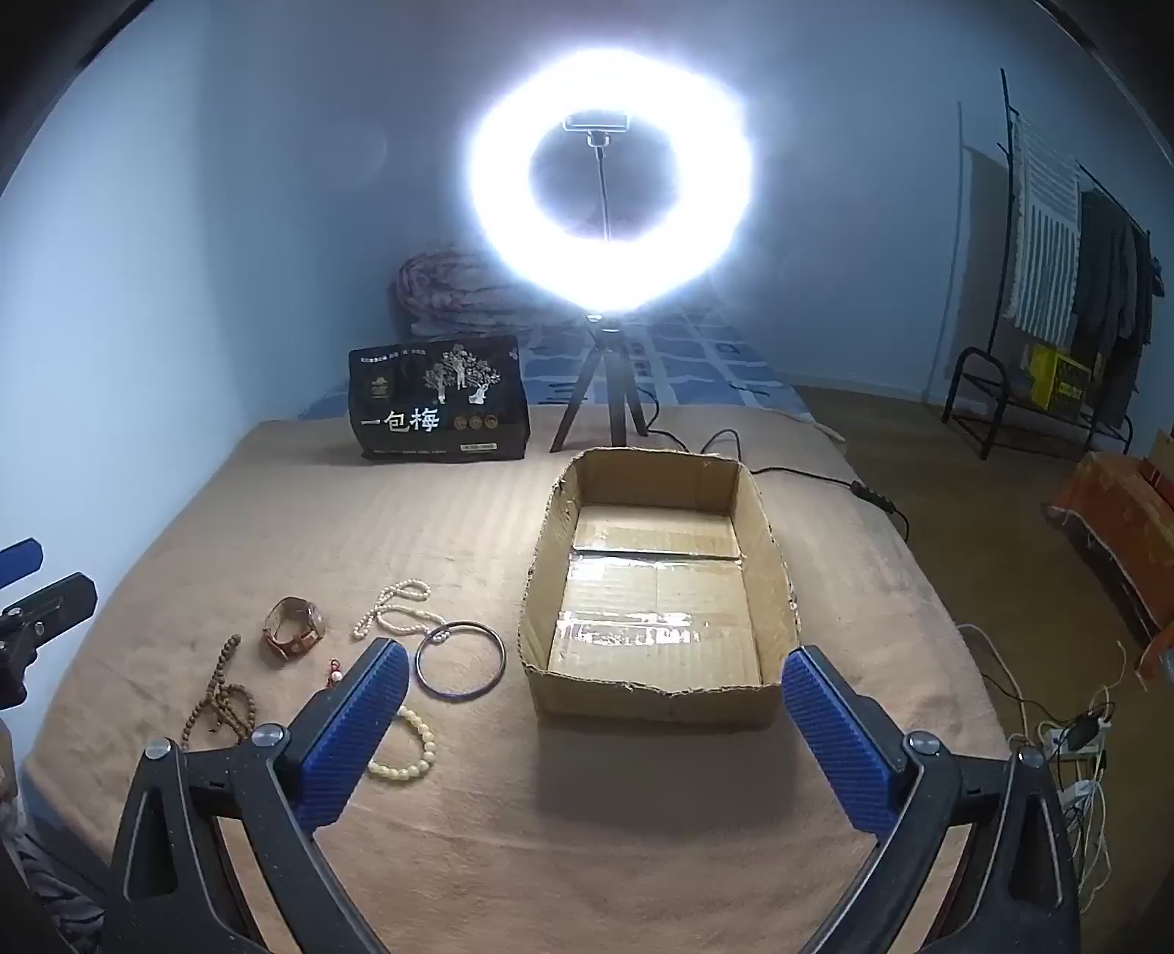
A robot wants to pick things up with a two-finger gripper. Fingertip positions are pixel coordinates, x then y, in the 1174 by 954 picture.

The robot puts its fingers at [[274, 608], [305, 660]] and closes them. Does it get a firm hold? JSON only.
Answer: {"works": true}

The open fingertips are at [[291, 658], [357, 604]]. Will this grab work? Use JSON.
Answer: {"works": false, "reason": "slips"}

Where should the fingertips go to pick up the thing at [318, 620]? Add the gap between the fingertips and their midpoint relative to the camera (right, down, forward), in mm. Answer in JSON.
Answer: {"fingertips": [[260, 652], [327, 605]], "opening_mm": 79, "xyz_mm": [-259, 104, 324]}

